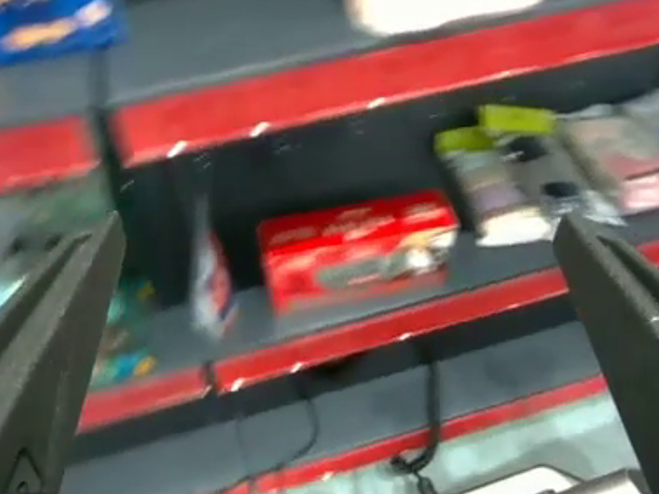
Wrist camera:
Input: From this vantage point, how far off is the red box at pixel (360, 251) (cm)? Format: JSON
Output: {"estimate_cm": 69.8}
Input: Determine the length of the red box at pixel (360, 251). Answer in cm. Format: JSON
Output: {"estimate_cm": 24.0}
